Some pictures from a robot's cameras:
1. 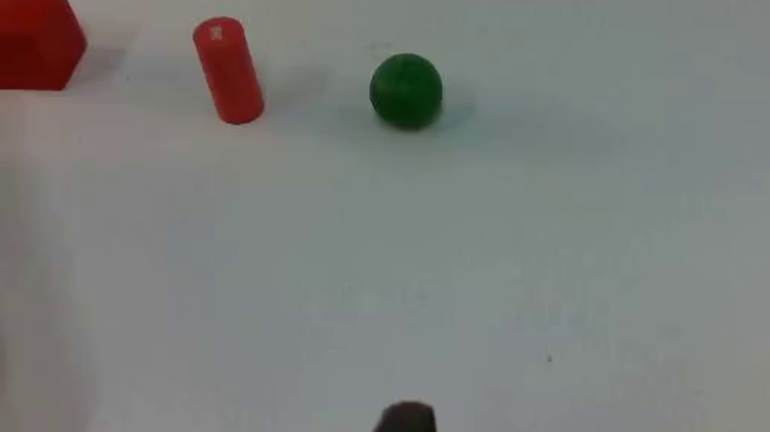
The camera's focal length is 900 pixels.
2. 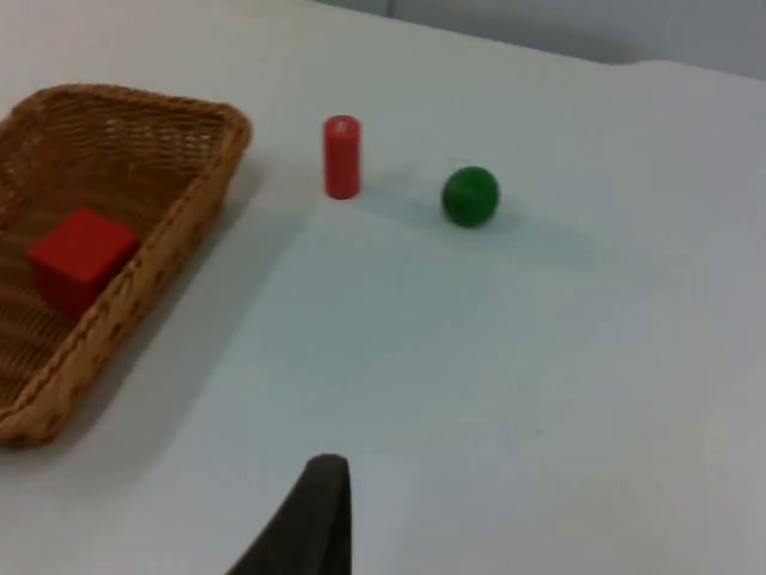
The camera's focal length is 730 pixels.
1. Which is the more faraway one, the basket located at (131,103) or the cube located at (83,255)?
basket
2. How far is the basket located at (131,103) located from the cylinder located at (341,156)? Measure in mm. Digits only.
170
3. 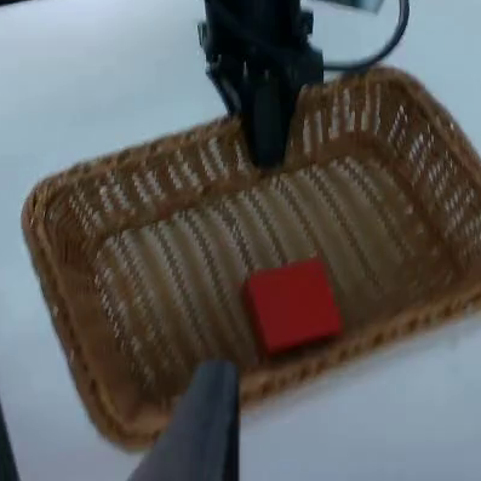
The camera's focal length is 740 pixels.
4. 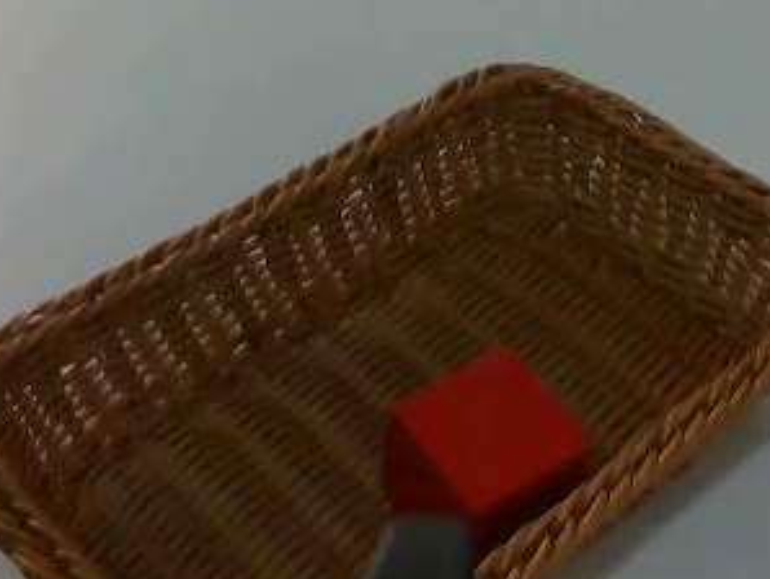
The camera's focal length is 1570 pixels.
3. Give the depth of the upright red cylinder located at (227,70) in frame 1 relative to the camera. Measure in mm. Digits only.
529
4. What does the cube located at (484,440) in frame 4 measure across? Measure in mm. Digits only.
68
